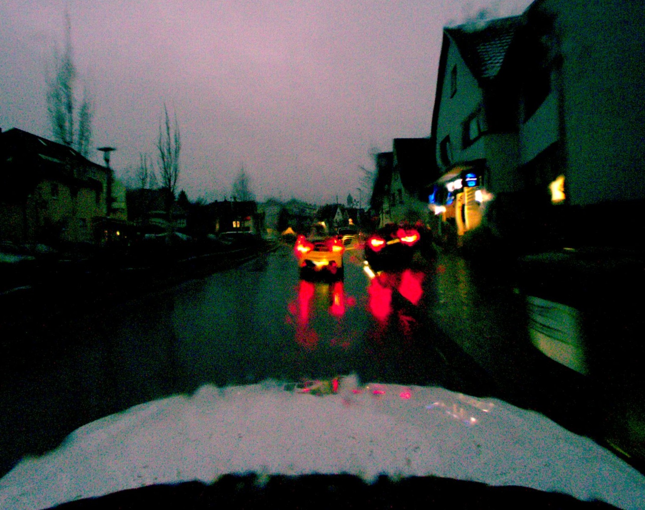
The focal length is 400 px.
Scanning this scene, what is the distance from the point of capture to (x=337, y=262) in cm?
1476

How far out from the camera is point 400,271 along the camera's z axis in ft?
47.9

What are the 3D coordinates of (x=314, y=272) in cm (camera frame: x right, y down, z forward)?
(-32, 60, 1467)

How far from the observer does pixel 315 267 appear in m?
14.7

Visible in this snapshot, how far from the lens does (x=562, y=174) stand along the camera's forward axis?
961 centimetres

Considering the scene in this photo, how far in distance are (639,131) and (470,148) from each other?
766cm

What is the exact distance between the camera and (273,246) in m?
41.5

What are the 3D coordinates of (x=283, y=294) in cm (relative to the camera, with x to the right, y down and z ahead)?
(-99, 96, 1013)

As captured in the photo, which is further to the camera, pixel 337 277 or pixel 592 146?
pixel 337 277

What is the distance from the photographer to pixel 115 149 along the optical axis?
13.8 m

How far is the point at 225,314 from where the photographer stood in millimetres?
7780

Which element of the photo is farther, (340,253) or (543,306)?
(340,253)

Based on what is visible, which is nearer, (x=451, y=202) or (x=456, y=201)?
(x=456, y=201)

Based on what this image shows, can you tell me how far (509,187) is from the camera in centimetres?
1457

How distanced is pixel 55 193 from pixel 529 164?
34.6 meters

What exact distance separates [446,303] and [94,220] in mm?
38240

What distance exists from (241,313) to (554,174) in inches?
358

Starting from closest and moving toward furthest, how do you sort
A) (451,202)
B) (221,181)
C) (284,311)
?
(284,311)
(451,202)
(221,181)

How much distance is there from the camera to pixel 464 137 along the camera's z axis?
17742 mm

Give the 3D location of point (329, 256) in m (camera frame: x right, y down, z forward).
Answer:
(0.25, 0.06, 14.72)

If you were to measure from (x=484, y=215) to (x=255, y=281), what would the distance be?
8.82 m

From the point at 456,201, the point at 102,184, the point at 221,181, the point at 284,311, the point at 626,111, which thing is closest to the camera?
the point at 284,311

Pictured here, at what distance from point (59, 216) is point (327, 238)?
2802 centimetres
